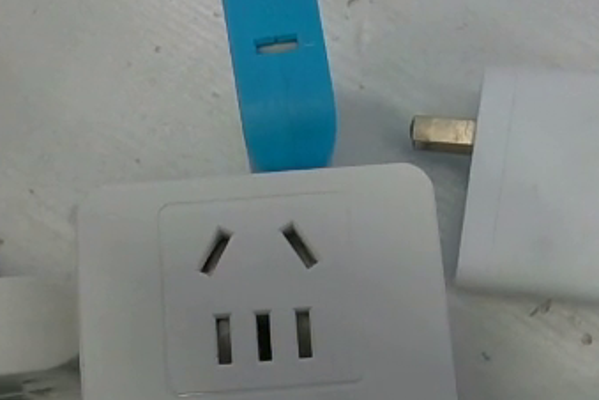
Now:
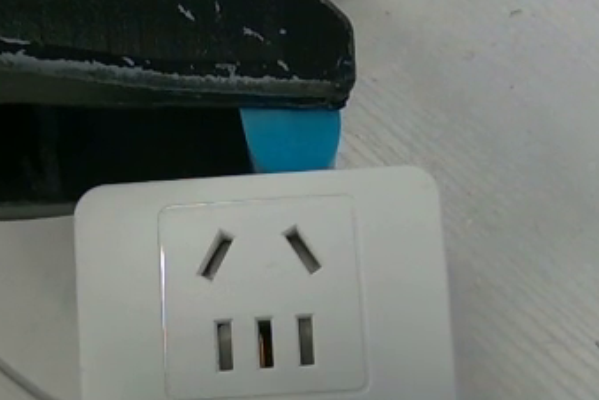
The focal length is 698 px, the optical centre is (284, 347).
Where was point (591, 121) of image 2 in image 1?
[448, 116]
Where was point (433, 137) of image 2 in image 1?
hidden
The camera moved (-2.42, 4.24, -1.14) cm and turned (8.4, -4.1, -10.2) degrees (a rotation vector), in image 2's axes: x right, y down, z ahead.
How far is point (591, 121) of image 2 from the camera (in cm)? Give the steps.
Same point in image 1: (448, 116)
Lens distortion: small
With the camera's turn undone = (448, 116) rotated by (-8.4, 4.1, 10.2) degrees = (524, 257)
Shift in y = 257 - 121 = 136 px
Pixels from centre = 257 - 347 = -90 px
Depth = (focal length * move down - pixels from centre * move ahead) / shift = (698 * 4.24 - (-90) * (-1.14)) / 136 = (2959.52 - 102.6) / 136 = 2856.92 / 136 = 21.0 cm
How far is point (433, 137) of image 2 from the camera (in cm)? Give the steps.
Same point in image 1: hidden, so can't triangulate
Depth ~ 22.1 cm
